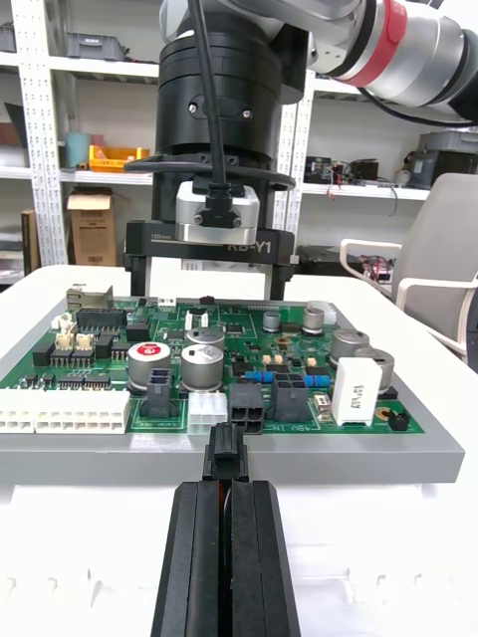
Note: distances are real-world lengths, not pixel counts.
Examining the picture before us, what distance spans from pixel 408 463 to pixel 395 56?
0.317 m

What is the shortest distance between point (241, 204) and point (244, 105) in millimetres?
101

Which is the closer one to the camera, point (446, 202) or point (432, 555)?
point (432, 555)

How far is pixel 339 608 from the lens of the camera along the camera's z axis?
173mm

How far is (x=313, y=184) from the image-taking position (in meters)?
2.344

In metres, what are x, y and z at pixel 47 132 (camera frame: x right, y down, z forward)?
(-1.011, -0.991, 2.078)

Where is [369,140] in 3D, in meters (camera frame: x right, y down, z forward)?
(0.924, -1.216, 2.673)

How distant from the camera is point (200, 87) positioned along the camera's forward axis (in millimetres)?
243

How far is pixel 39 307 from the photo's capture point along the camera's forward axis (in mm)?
630

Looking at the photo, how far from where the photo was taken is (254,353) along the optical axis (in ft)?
0.684

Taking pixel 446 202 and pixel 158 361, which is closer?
pixel 158 361

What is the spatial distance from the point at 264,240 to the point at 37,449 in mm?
178

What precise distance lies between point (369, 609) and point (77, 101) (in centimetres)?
288.6

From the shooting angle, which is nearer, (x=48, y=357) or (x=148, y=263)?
(x=48, y=357)

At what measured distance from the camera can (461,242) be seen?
3.954ft

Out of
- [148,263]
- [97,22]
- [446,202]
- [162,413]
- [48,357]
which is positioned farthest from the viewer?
[97,22]

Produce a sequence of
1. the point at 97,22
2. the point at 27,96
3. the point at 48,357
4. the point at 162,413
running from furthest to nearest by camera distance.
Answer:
the point at 97,22 → the point at 27,96 → the point at 48,357 → the point at 162,413

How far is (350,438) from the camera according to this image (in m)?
0.148

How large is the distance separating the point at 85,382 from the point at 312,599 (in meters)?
0.141

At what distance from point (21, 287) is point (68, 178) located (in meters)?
1.724

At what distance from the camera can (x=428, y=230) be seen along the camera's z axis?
1.380 meters

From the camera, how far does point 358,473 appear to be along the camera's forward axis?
14.3 centimetres

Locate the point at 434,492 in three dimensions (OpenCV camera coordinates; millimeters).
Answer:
(82, 73, 160)
